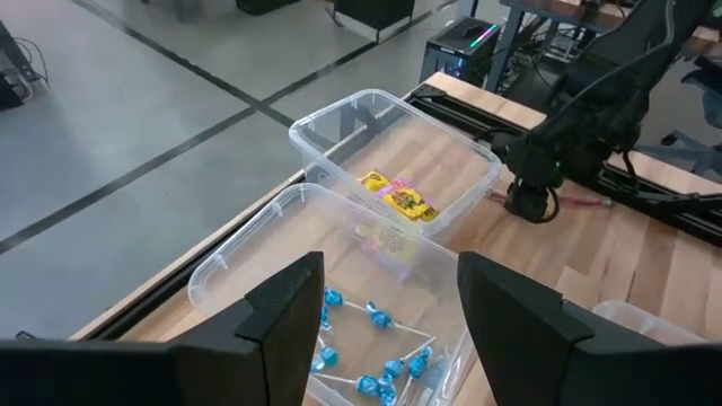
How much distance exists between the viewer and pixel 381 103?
662 mm

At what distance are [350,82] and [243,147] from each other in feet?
3.197

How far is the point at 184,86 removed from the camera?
2.437 meters

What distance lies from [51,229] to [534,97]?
8.873ft

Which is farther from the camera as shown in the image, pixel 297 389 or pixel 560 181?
pixel 560 181

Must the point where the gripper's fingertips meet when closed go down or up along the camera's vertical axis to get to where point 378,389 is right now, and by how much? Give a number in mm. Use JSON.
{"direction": "down", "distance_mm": 195}

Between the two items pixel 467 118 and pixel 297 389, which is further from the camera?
pixel 467 118

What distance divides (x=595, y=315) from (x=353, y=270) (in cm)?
47.8

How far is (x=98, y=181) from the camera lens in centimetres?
181.6

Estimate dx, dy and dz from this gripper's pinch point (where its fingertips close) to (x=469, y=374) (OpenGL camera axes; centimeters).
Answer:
(11.9, -18.7, -33.4)

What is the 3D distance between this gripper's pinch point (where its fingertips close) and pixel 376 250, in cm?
44.3

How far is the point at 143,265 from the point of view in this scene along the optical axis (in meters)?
1.508

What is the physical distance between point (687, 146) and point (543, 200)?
2.135 metres

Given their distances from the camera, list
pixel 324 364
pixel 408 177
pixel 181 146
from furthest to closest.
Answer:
pixel 181 146, pixel 408 177, pixel 324 364

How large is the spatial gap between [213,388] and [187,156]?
2.170m

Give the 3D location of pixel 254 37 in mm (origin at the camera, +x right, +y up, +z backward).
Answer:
(-898, 1382, -2982)

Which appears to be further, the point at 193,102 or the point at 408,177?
the point at 193,102

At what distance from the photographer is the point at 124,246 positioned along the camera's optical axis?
1.563 meters

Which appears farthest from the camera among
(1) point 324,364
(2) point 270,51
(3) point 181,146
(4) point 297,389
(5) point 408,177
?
(2) point 270,51

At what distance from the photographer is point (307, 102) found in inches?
94.54

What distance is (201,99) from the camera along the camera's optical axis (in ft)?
7.673

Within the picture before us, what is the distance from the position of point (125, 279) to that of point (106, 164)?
78.2 cm

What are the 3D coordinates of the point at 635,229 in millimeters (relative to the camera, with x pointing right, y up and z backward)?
(468, -40, -623)

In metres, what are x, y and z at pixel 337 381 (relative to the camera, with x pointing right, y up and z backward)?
(-0.031, -0.208, -0.431)

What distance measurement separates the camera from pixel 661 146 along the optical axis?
2.086m

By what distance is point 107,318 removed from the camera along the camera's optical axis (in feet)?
1.474

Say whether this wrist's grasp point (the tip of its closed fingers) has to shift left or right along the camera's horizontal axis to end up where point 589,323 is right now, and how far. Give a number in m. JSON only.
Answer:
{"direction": "right", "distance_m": 0.030}
